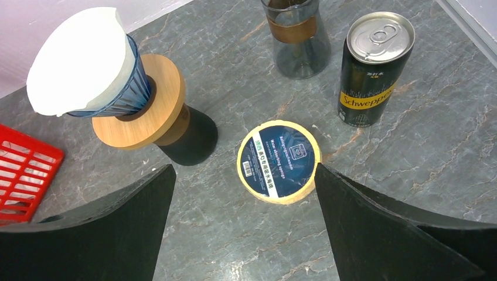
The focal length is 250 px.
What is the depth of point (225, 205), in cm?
36.0
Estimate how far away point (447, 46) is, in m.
0.342
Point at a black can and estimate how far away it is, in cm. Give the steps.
Location: (378, 43)
Opposite edges: (342, 55), (396, 80)
Size in pixels = √((396 − 342)² + (80 − 55)²) = 60 px
Physical size ≈ 5.5 cm
Depth = focal length × physical size ÷ size in pixels = 250 × 5.5 ÷ 60 = 22.9 cm
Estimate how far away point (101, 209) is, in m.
0.085
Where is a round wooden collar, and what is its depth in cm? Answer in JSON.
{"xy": [126, 132], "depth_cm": 27.2}
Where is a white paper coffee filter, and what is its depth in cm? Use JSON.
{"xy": [80, 71], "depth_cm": 21.3}
